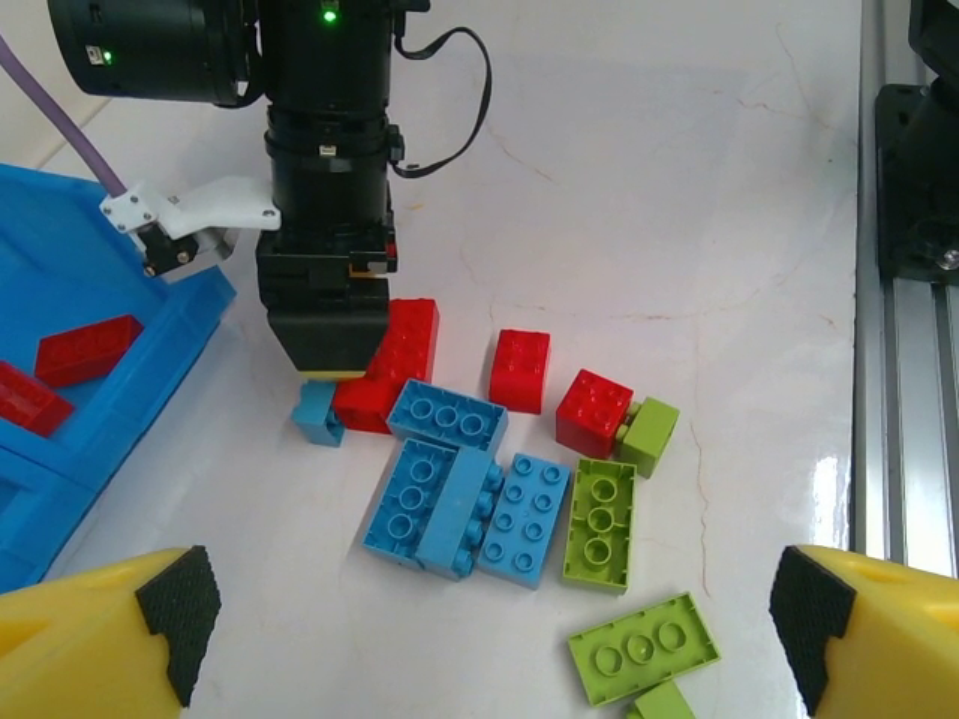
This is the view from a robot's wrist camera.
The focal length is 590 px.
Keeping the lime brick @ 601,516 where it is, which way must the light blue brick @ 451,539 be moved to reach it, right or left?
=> Right.
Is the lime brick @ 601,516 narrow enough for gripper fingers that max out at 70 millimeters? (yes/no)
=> Yes.
